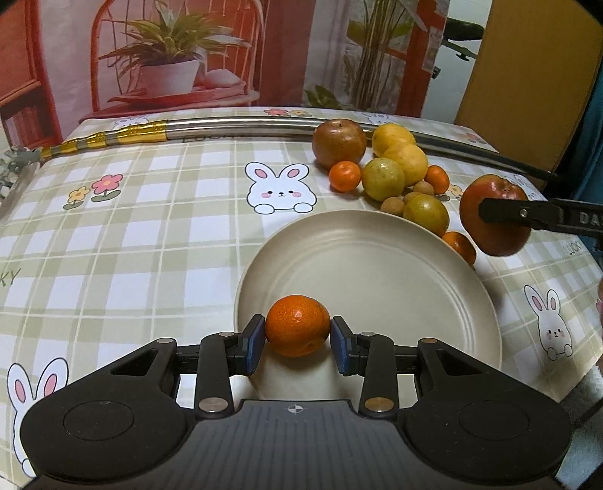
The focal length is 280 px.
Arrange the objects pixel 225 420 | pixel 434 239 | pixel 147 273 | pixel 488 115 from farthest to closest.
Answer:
pixel 488 115 > pixel 434 239 > pixel 147 273 > pixel 225 420

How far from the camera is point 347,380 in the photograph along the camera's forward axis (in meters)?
0.166

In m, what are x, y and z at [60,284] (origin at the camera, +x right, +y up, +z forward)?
(-0.207, -0.025, 0.181)

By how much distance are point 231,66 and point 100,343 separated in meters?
0.632

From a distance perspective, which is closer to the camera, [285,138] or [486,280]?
[486,280]

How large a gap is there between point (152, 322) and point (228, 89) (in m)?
0.605

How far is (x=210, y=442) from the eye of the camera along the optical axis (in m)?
0.047

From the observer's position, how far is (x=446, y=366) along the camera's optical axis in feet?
0.268

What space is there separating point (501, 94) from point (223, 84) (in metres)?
0.690

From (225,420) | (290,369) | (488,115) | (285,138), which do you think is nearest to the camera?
(225,420)

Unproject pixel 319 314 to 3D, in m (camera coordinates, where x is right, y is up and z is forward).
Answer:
(0.012, -0.032, 0.148)

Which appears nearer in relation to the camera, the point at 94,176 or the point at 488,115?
the point at 94,176

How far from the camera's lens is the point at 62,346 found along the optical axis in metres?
0.149

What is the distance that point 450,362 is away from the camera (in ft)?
0.266

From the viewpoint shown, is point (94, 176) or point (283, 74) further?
point (283, 74)

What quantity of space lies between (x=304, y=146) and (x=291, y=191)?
109 millimetres

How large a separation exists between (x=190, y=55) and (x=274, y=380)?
659 millimetres

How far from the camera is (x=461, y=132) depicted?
53.5 centimetres

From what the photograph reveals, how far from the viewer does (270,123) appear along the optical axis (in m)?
0.353

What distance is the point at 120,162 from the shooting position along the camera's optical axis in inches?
11.93

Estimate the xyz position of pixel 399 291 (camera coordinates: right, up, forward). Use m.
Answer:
(0.082, -0.029, 0.214)

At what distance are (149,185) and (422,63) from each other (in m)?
0.777

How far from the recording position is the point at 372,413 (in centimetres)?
5.7
